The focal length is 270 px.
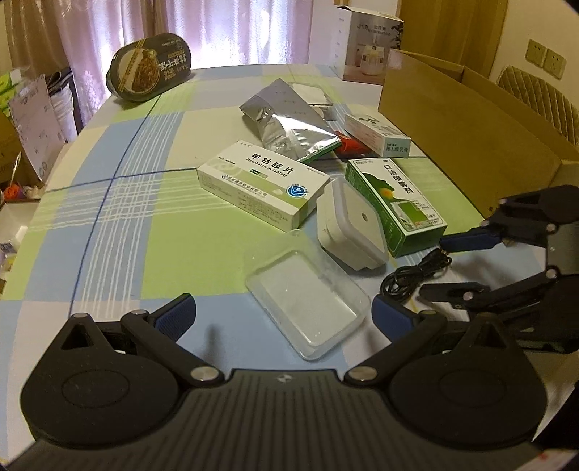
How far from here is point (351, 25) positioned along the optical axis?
0.452 meters

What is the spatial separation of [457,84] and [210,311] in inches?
14.92

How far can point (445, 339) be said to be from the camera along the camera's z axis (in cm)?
8.0

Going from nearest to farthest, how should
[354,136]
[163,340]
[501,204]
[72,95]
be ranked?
[163,340], [501,204], [354,136], [72,95]

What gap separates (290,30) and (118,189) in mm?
1392

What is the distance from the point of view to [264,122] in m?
0.316

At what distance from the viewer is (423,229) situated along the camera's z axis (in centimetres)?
21.8

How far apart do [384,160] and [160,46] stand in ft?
1.636

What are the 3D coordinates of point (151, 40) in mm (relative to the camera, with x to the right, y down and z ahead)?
(-272, -387, 398)

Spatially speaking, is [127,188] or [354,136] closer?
[127,188]

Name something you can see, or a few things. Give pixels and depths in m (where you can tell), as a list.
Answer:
- green box [398,203]: 0.238 m
- clear plastic case [307,305]
- white carton [368,47]: 0.493 m
- noodle bowl [148,66]: 0.416 m
- coiled black cable [413,275]
- white medicine box [260,184]: 0.254 m

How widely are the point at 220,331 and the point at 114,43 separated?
1.564 m

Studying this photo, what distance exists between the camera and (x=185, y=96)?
0.458m

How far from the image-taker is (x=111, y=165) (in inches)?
12.19

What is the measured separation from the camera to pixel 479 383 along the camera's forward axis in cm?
4.6

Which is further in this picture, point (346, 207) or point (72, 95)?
point (72, 95)

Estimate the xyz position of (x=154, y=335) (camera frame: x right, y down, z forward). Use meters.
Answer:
(-0.043, 0.034, 0.077)

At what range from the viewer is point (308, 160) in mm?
302
